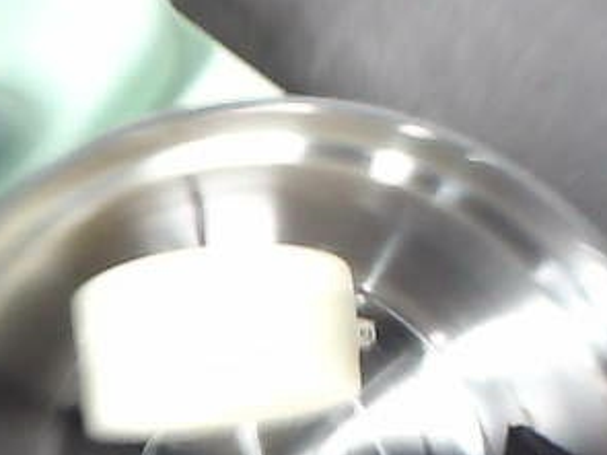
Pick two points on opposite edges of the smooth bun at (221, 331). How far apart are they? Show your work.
True span: about 3.7 cm
Endpoints: (212, 247), (232, 429)
Span in the image = sqrt((232 - 212)^2 + (429 - 247)^2) = 183 px
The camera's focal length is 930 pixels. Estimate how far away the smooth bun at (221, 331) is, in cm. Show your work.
Distance = focal length * true span / span in the image = 930 * 3.7 / 183 = 18.8 cm
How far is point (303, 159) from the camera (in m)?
0.179
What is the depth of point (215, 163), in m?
0.178
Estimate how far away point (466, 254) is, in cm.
18.2
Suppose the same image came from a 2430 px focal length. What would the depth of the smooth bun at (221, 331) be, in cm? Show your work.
Distance = focal length * true span / span in the image = 2430 * 3.7 / 183 = 49.1 cm
